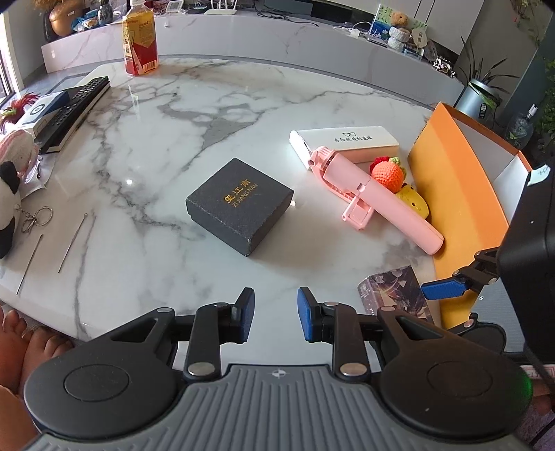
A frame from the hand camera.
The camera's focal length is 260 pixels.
Compute the depth of the card box seen at (395, 291) in camera coordinates. Answer in a sentence. The card box seen at (395, 291) sits 8.5 inches from the camera.
Determine the distance from the black box seen at (239, 205) to the desk seen at (215, 115). Answer in a sentence. The actual distance between the black box seen at (239, 205) and the desk seen at (215, 115) is close to 8.2 inches.
How much distance separates the camera from the pink stick seen at (375, 198)? Answer in a sentence. In camera coordinates, the pink stick seen at (375, 198) has a depth of 10.4 inches.
Please tell me the depth of the desk seen at (215, 115) as seen from the camera. Answer in a sentence. The desk seen at (215, 115) sits 14.0 inches from the camera.
Checking: how far is the orange bin seen at (461, 194) from my camera right now? Answer in a sentence. The orange bin seen at (461, 194) has a depth from the camera of 9.2 inches.
What's the 3D distance the card box seen at (395, 291) to the pink stick seen at (375, 198)? Answer in a sentence. The pink stick seen at (375, 198) lies at a distance from the card box seen at (395, 291) of about 4.1 inches.
